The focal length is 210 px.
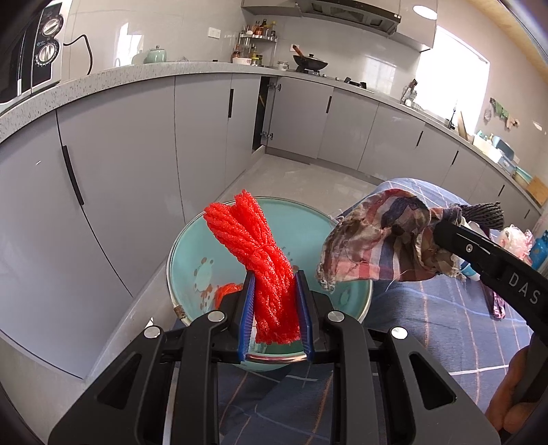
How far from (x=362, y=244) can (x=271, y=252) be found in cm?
5.8

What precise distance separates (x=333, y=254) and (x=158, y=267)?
2.750ft

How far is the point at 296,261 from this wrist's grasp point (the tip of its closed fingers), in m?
0.231

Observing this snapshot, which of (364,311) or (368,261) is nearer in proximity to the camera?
(368,261)

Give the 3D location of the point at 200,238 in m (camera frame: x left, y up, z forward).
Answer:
(0.096, -0.017, 0.265)

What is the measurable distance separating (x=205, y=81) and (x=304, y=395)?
2.960 feet

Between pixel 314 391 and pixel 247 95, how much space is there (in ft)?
4.134

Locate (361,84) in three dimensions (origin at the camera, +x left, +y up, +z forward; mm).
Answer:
(-772, 1246, 1448)

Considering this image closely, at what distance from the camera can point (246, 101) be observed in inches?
41.39

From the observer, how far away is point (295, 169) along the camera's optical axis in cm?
173.7

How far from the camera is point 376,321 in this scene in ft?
0.597

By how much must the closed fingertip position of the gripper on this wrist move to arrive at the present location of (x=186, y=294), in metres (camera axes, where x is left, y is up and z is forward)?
(0.099, -0.043, 0.084)

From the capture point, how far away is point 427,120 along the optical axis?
1233 mm

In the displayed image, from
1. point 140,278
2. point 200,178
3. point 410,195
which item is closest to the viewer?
point 410,195

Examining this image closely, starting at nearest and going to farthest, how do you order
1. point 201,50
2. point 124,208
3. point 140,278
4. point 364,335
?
point 364,335 < point 124,208 < point 140,278 < point 201,50

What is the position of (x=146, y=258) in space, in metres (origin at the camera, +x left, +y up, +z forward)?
(0.467, -0.121, 0.664)

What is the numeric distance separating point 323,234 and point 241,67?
934 mm

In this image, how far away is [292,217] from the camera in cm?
31.1

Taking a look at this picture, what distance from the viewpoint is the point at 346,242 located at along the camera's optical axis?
12.4 cm

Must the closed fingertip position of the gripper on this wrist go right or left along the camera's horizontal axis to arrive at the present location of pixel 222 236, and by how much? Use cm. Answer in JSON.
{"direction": "left", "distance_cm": 3.4}

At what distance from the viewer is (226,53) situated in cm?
142.2

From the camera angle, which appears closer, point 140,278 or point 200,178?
point 140,278

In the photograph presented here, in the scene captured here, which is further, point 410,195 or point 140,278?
point 140,278

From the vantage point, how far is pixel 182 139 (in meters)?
0.660

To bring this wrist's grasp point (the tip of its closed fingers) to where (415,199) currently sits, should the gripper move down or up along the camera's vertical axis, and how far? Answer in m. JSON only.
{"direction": "up", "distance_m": 0.051}

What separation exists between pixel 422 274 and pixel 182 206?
0.866 metres

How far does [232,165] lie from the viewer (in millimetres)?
1212
